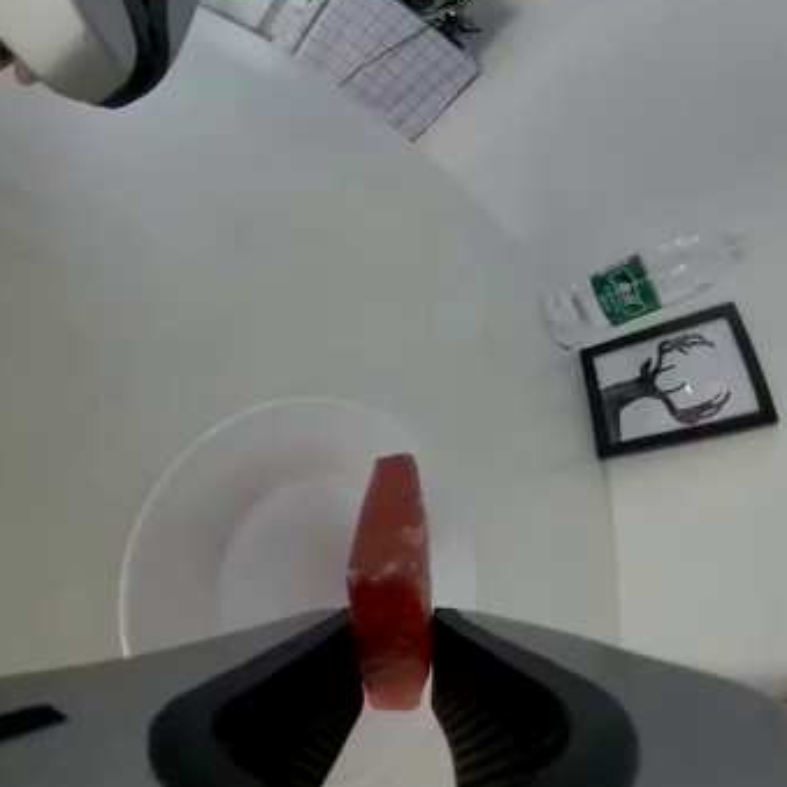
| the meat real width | 23 millimeters |
